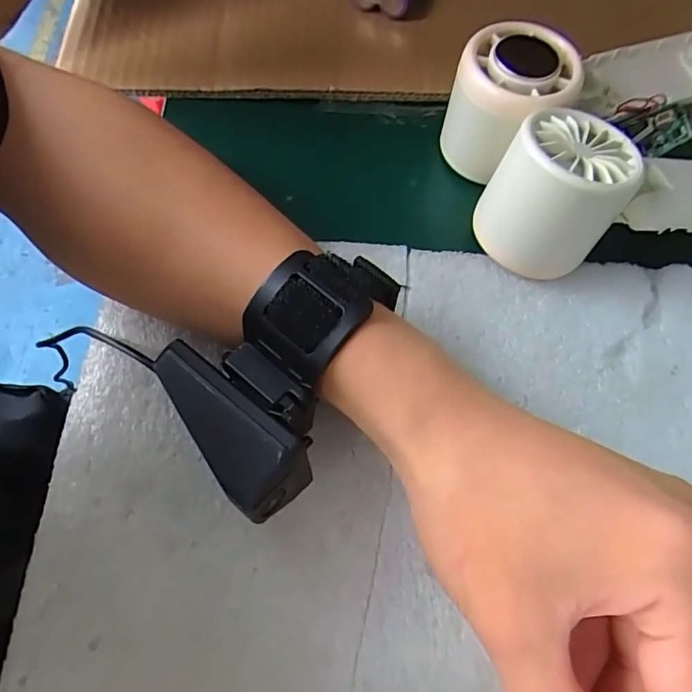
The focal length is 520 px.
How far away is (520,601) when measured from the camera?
13.8 cm

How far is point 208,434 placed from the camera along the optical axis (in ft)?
0.61

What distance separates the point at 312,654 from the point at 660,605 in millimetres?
118

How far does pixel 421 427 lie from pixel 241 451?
6.2cm

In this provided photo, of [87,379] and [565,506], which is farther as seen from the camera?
[87,379]

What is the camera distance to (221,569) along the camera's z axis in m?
0.20

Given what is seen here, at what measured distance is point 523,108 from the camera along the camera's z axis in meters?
0.23

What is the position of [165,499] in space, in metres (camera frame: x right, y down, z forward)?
(-0.071, 0.061, 0.206)

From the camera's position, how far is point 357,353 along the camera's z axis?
0.17 m

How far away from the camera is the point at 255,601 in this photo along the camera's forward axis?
193mm

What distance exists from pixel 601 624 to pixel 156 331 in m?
0.20

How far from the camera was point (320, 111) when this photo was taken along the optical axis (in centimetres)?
29.8

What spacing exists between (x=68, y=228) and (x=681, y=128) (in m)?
0.29

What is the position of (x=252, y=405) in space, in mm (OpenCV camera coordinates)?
(-32, 21, 182)

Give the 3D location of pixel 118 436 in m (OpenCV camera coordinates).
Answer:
(-0.094, 0.038, 0.216)

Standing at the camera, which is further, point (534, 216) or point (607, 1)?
point (607, 1)

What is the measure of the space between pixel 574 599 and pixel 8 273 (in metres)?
1.17

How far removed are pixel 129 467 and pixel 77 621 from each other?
0.06 metres

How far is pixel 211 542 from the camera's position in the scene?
20.0 cm

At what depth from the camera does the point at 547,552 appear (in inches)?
5.38

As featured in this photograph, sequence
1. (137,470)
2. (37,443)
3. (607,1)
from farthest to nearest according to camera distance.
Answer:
(607,1) > (37,443) > (137,470)

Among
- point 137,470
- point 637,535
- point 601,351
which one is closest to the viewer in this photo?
point 637,535

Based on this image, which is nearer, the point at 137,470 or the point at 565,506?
the point at 565,506
